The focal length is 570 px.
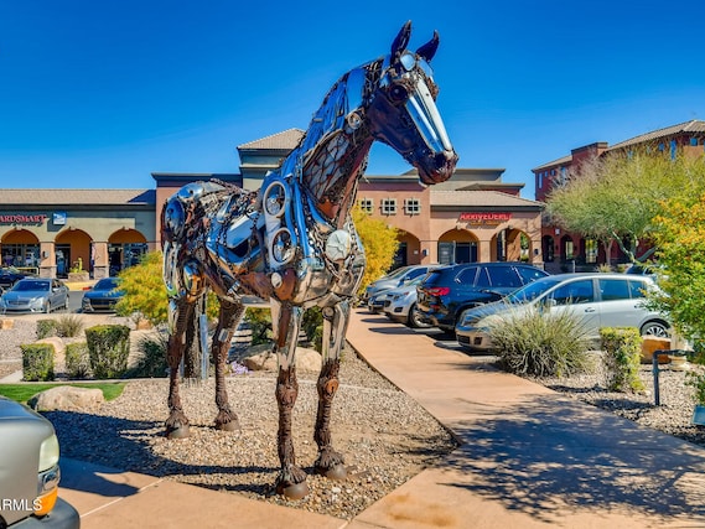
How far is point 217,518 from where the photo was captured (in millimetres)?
3816

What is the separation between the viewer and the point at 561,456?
5.13 meters

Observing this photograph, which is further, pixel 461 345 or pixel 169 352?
pixel 461 345

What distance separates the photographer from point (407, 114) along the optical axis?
3.63 metres

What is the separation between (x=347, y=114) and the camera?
3922 millimetres

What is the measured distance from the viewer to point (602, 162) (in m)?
51.3

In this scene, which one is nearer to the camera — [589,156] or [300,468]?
[300,468]

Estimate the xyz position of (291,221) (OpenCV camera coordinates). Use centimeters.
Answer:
(-44, -31, 410)

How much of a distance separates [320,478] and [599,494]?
210cm

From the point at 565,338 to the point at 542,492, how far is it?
17.6 feet

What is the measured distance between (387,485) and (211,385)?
14.7ft

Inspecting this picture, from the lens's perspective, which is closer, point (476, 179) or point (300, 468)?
point (300, 468)

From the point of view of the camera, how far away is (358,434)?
5.95 m

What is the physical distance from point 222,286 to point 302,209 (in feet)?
4.84

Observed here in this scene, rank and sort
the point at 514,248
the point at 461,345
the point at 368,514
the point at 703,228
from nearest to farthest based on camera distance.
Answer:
the point at 368,514 → the point at 703,228 → the point at 461,345 → the point at 514,248

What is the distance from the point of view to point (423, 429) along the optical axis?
20.2ft

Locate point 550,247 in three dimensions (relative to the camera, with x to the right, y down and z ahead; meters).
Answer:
(20.89, -1.83, 60.65)

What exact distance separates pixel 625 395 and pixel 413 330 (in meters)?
8.34

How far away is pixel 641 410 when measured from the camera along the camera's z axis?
22.8 feet

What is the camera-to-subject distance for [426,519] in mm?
3808

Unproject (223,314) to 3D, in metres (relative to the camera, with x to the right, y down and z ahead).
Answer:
(-1.41, 0.54, 6.24)

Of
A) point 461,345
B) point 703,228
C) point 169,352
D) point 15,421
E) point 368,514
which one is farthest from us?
point 461,345

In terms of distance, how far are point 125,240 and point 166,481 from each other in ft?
152
